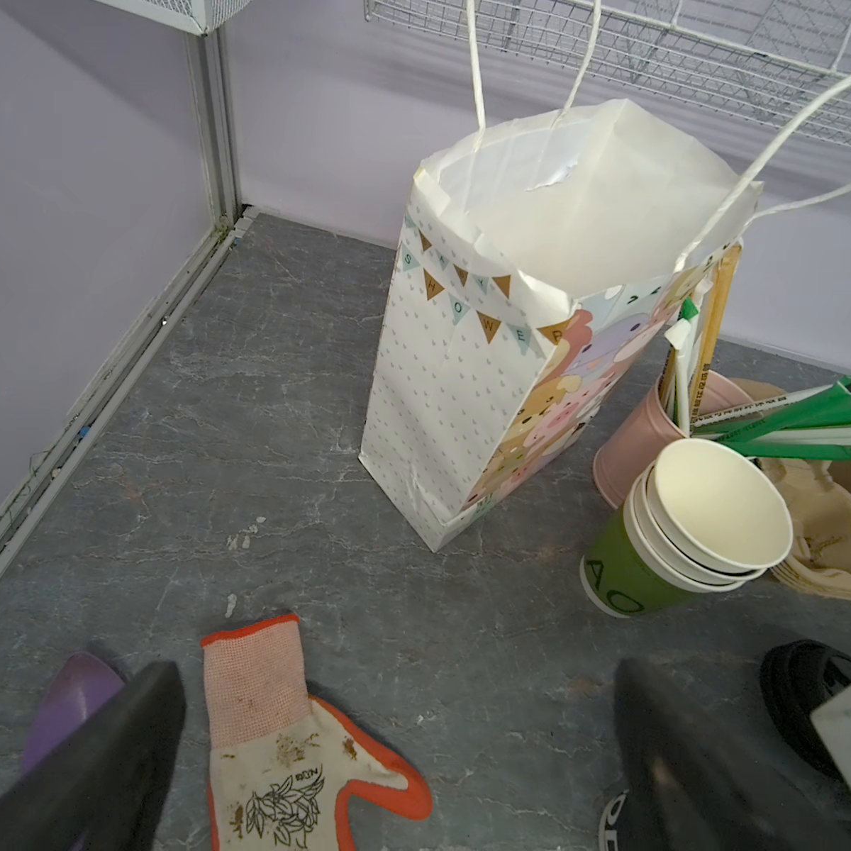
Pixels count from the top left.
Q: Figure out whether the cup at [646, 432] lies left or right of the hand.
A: I'm going with right.
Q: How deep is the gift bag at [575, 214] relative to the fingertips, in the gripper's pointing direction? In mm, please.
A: Estimated 368 millimeters.
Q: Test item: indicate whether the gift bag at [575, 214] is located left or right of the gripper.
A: Right for the gift bag at [575, 214].
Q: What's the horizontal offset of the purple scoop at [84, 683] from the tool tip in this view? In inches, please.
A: My estimate is 7.8 inches to the left.
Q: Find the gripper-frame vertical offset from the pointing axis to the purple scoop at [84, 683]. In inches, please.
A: The up/down offset of the purple scoop at [84, 683] from the tool axis, in gripper coordinates, is 7.8 inches down.
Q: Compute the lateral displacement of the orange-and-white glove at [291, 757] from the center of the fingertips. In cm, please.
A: For the orange-and-white glove at [291, 757]: 6.0 centimeters to the left.
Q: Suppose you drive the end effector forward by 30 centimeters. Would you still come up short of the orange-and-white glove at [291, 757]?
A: nope
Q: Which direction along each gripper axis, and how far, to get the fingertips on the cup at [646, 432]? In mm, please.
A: The fingertips will meet the cup at [646, 432] after a gripper-frame move of 223 millimeters to the right, 107 millimeters down and 298 millimeters forward.
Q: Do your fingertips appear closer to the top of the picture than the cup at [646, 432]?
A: Nope.
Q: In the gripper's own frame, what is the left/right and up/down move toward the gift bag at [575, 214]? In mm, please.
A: Aligning the claw with the gift bag at [575, 214] in the tool frame takes 159 millimeters to the right and 50 millimeters up.
